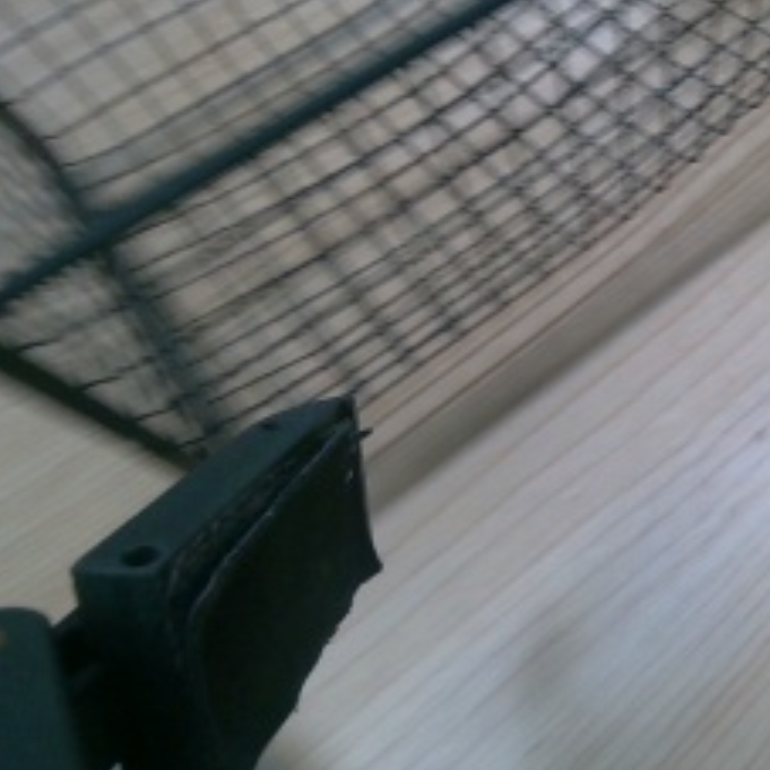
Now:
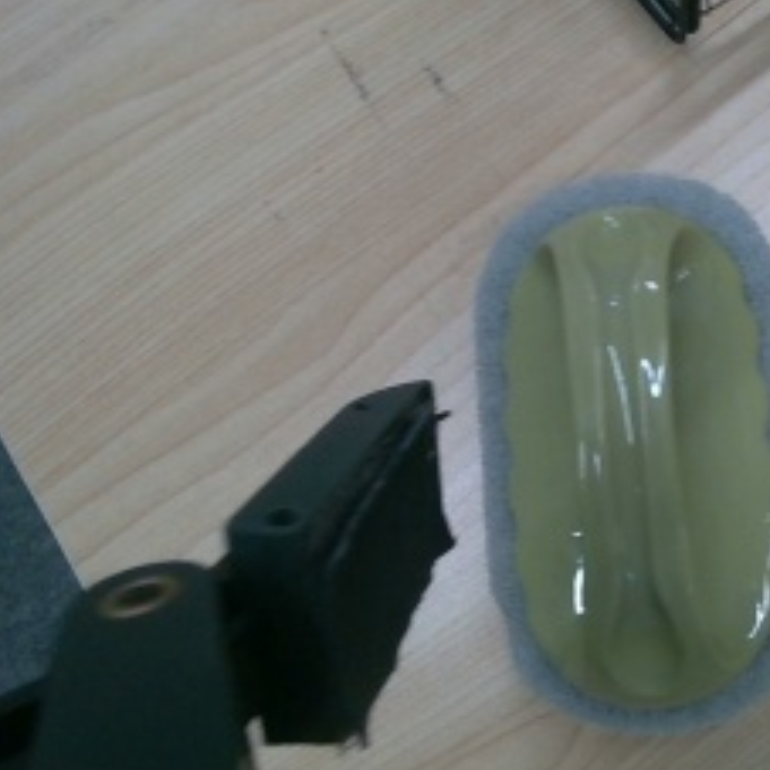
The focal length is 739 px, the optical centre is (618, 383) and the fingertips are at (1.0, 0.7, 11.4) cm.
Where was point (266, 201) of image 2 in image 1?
out of view
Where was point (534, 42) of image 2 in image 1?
[83, 500]
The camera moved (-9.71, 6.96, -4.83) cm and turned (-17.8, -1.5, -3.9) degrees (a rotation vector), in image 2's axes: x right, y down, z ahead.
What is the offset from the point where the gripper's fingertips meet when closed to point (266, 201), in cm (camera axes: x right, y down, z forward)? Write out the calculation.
In image 1: out of view, so can't triangulate
Depth by eye ≈ 22.7 cm
Right of the camera = (x - centre x) × depth / focal length = (266 - 618) × 22.7 / 739 = -10.8 cm
Down from the camera = (y - centre y) × depth / focal length = (201 - 383) × 22.7 / 739 = -5.6 cm
Offset = (right, down, depth) - fingertips = (-10.8, -5.6, 22.7) - (1.0, 0.7, 11.4) = (-11.8, -6.3, 11.3) cm
Between the fingers? no
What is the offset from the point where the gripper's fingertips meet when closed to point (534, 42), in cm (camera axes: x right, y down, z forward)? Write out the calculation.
In image 1: (83, 500)
Lens distortion: small
Without the rotation = (83, 500) rotated by (17.8, 1.5, 3.9) degrees = (110, 233)
Parallax in x = 110 - 534 = -424 px
Pixels from centre = 110 - 618 = -508 px
Depth = (focal length × move right - pixels from centre × move ahead) / parallax = (739 × (-9.71) - (-508) × (-4.83)) / (-424) = (-7175.69 - 2453.64) / (-424) = -9629.33 / (-424) = 22.7 cm
Right of the camera = (x - centre x) × depth / focal length = (534 - 618) × 22.7 / 739 = -2.6 cm
Down from the camera = (y - centre y) × depth / focal length = (42 - 383) × 22.7 / 739 = -10.5 cm
Offset = (right, down, depth) - fingertips = (-2.6, -10.5, 22.7) - (1.0, 0.7, 11.4) = (-3.6, -11.2, 11.3) cm
Between the fingers? no
